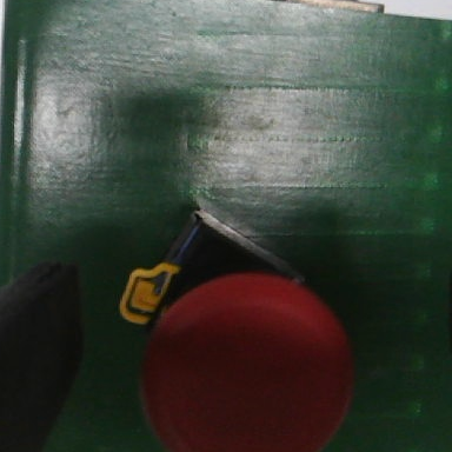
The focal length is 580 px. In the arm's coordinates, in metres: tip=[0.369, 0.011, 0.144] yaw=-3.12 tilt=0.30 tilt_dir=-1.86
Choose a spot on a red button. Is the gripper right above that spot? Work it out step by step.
Red button: pixel (248, 369)
Where the gripper would land: (257, 316)
Error right in the picture ≈ -0.002 m
Error up in the picture ≈ -0.010 m
Picture right, in the arm's axes = (cos(yaw), sin(yaw)) = (cos(-3.12), sin(-3.12)) = (-1.000, -0.022)
Picture up, in the arm's axes = (-sin(yaw), cos(yaw)) = (0.022, -1.000)
Move = error right × picture right + error up × picture up = -0.002 × (-1.000, -0.022) + (-0.010) × (0.022, -1.000) = (0.002, 0.010) m
New position = tip + move = (0.369, 0.011) + (0.002, 0.010) = (0.371, 0.021) m
Distance to move = √(0.002² + 0.010²) = 0.010 m
Lined up (within 0.02 m)? 0.010 < 0.02, so yes
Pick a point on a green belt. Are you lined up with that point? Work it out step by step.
Green belt: pixel (298, 120)
Where the gripper would land: (257, 316)
Error right in the picture ≈ 0.016 m
Error up in the picture ≈ 0.044 m
Picture right, in the arm's axes = (cos(yaw), sin(yaw)) = (cos(-3.12), sin(-3.12)) = (-1.000, -0.022)
Picture up, in the arm's axes = (-sin(yaw), cos(yaw)) = (0.022, -1.000)
Move = error right × picture right + error up × picture up = 0.016 × (-1.000, -0.022) + 0.044 × (0.022, -1.000) = (-0.015, -0.044) m
New position = tip + move = (0.369, 0.011) + (-0.015, -0.044) = (0.354, -0.033) m
Distance to move = √((-0.015)² + (-0.044)²) = 0.046 m
Lined up (within 0.02 m)? 0.046 ≥ 0.02, so no
